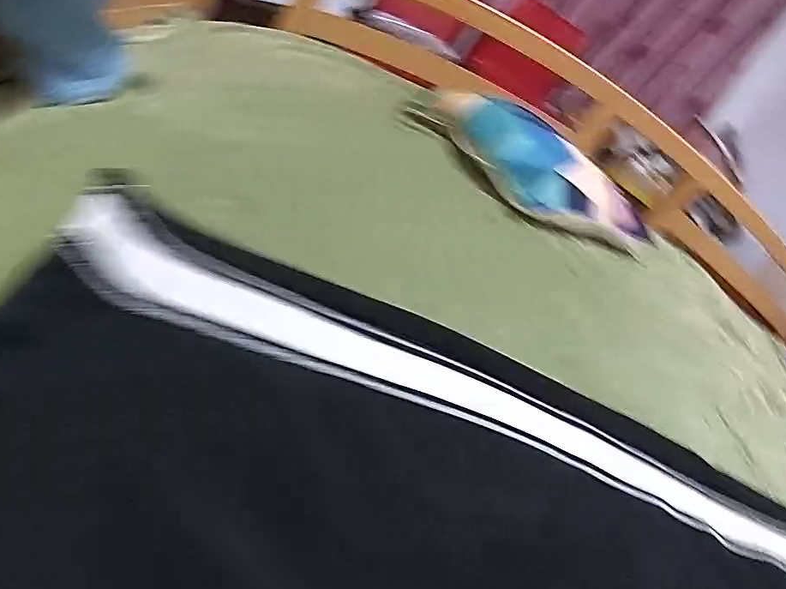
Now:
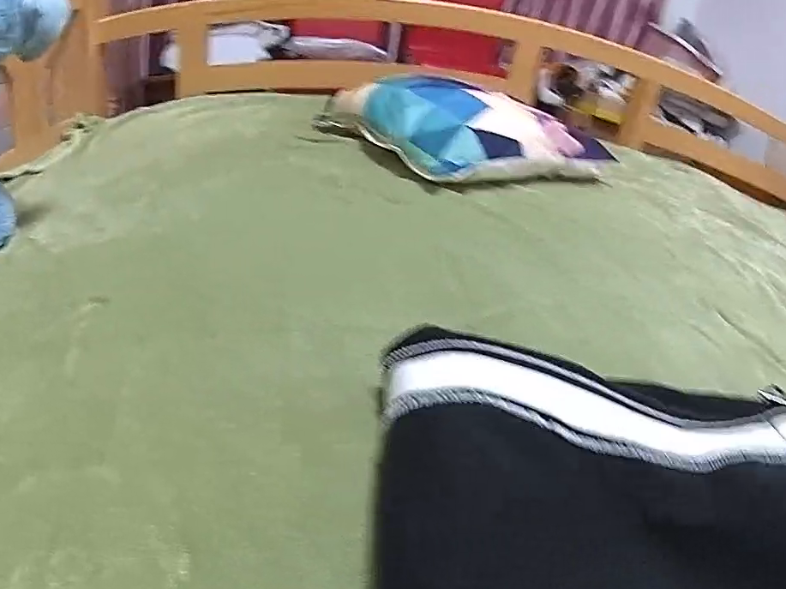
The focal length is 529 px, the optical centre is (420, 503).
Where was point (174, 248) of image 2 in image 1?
[302, 178]
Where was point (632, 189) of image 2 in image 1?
[655, 272]
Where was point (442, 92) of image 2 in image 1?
[538, 129]
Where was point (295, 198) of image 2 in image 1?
[403, 177]
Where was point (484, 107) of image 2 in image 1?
[569, 158]
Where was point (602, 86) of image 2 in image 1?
[634, 158]
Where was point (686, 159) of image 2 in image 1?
[694, 254]
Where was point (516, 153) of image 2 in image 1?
[583, 208]
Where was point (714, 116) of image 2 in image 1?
[723, 219]
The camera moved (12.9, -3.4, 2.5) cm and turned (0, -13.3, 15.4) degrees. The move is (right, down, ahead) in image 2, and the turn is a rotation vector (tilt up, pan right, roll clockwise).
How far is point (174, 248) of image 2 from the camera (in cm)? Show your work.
Match in image 1: (302, 178)
Lens distortion: too large to triangulate
Estimated depth ≈ 37.7 cm
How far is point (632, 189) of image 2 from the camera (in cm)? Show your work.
Match in image 1: (655, 272)
Lens distortion: too large to triangulate
Estimated depth ≈ 69.1 cm
